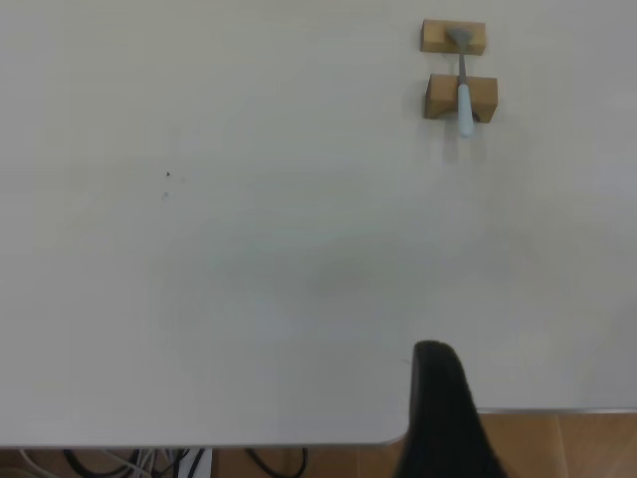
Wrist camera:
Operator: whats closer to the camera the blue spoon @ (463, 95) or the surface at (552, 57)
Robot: blue spoon @ (463, 95)
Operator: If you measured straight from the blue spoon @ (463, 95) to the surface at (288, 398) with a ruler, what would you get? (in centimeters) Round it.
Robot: 29
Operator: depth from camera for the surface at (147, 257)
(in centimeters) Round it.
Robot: 51
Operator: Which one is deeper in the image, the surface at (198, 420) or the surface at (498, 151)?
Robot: surface at (498, 151)
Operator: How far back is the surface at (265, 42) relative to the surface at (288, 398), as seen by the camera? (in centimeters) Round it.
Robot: 16
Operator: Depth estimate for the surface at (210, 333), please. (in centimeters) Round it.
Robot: 48
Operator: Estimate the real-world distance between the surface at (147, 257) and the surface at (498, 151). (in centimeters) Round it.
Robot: 32
